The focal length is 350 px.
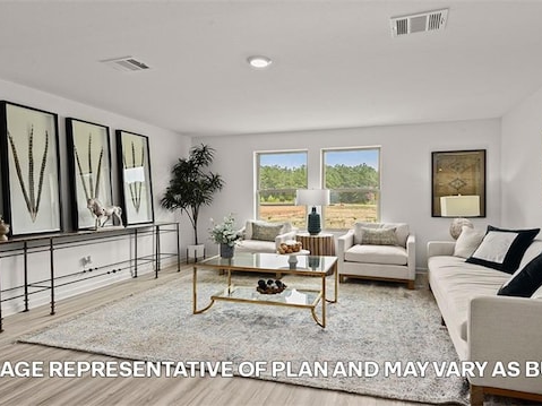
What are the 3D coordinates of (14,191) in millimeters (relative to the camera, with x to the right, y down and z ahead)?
(-2531, -111, 3570)

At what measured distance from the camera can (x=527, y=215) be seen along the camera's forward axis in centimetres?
392

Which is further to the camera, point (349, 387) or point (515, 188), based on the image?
point (515, 188)

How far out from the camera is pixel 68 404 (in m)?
2.02

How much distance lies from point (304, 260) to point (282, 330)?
32.6 inches

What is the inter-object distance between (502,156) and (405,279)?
233 cm

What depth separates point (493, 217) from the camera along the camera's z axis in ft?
16.4

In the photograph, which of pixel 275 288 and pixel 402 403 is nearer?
pixel 402 403

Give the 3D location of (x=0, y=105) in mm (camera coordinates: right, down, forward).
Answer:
(-2612, -942, 3505)

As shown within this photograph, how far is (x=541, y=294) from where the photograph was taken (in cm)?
191

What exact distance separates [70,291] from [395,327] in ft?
12.0

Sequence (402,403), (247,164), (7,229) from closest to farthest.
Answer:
(402,403)
(7,229)
(247,164)

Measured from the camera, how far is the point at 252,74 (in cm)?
324

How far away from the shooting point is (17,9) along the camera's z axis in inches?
86.2

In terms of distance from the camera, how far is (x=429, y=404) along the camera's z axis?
1.92 meters

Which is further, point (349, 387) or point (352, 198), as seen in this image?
point (352, 198)

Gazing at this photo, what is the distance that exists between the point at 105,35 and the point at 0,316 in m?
2.53

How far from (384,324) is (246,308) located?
1.36 m

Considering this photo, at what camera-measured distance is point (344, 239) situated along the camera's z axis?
4.74m

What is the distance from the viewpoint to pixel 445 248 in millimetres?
4058

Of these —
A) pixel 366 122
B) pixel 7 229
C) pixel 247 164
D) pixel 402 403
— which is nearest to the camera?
pixel 402 403

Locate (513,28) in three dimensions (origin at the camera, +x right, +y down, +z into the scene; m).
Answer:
(1.64, -1.18, 2.31)

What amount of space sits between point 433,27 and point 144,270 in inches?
192
